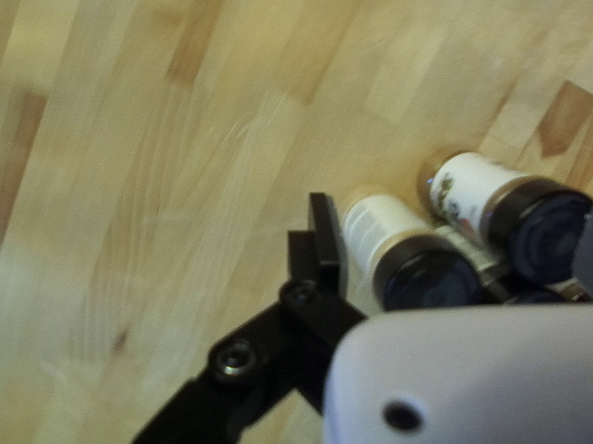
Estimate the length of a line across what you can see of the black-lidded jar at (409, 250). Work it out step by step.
Physical size ≈ 3.8 cm
Edge pixels: (366, 277), (436, 234)
Size in the image = √((436 − 366)² + (277 − 234)²) = 82 px
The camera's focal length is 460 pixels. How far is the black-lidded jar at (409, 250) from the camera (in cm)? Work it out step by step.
Distance from the camera = focal length × physical size ÷ size in the image = 460 × 3.8 ÷ 82 = 21.3 cm
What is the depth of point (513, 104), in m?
0.287
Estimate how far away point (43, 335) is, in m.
0.305
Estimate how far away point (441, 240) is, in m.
0.209
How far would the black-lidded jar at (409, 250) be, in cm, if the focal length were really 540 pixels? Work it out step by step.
Distance from the camera = focal length × physical size ÷ size in the image = 540 × 3.8 ÷ 82 = 25.0 cm
